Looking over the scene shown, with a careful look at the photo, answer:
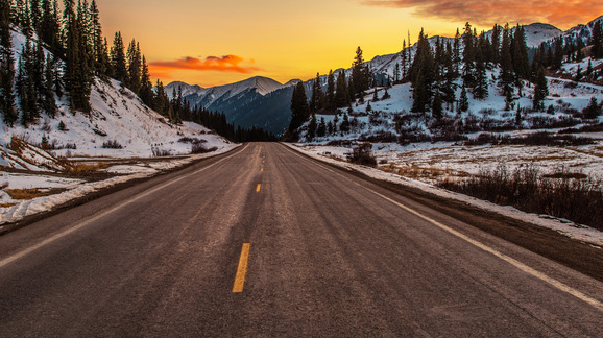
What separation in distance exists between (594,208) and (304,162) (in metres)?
17.9

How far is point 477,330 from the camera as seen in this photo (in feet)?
11.1

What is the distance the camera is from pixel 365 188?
42.5 feet

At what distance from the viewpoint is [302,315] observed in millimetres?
3460

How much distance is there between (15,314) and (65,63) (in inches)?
2525

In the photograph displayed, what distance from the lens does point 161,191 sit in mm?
11070

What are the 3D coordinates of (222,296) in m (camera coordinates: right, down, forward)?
(-0.88, 1.40, 3.78)

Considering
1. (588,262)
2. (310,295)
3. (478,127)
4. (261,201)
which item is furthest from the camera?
(478,127)

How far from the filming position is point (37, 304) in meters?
3.45

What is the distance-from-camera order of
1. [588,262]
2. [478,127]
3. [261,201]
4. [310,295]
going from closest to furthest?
[310,295] → [588,262] → [261,201] → [478,127]

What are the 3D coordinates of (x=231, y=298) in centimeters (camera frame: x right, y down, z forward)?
(-78, 141, 373)

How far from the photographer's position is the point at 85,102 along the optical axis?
49.4 meters

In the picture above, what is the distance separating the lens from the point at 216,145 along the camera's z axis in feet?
203

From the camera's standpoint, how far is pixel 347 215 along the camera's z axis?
815 centimetres

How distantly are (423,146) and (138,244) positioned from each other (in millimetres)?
52923

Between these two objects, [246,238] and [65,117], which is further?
[65,117]

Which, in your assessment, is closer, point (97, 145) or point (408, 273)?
point (408, 273)

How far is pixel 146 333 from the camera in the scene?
2983 mm

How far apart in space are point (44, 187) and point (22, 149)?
5.69 m

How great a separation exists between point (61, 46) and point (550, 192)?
83434 millimetres

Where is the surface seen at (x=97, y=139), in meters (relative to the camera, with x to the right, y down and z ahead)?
(-26.53, -3.83, 42.75)

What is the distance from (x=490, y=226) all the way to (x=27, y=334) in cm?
788

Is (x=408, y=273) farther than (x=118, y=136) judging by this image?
No
